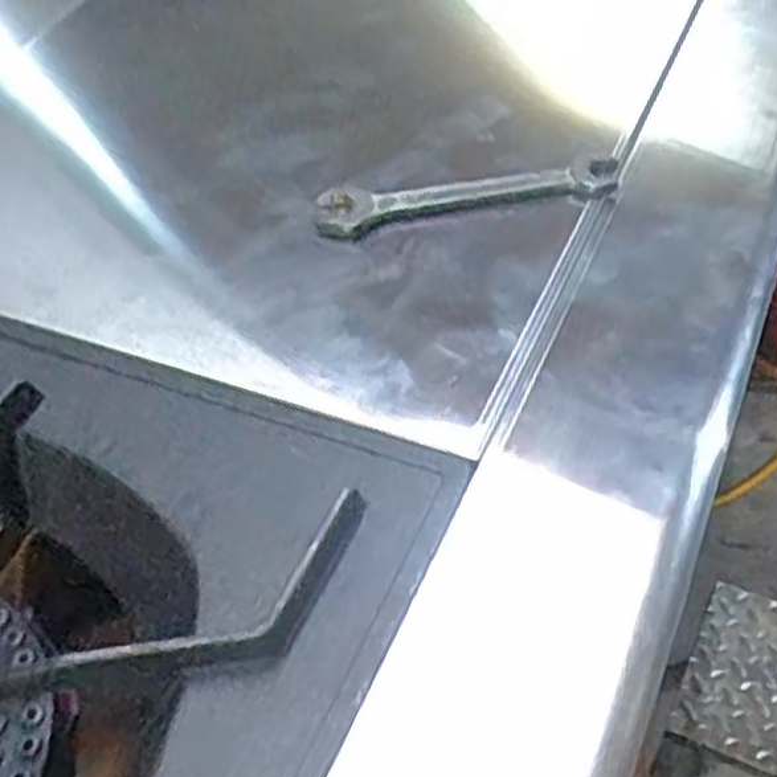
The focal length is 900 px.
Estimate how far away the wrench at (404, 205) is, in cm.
35.7
